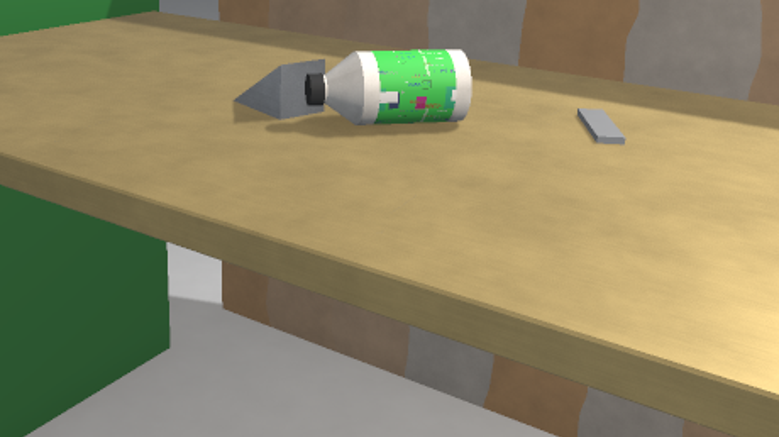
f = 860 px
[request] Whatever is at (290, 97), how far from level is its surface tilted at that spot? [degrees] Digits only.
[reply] 90
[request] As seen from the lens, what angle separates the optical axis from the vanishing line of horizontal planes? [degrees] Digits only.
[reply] 23
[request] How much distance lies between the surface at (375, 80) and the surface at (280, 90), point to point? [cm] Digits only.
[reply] 9.6
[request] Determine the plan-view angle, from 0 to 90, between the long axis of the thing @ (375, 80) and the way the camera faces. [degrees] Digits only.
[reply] 72
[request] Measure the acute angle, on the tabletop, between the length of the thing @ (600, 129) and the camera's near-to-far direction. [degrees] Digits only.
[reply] 0
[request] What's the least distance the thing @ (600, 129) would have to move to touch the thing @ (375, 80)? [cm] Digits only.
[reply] 11.5
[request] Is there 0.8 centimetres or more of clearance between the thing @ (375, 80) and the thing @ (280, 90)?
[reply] yes
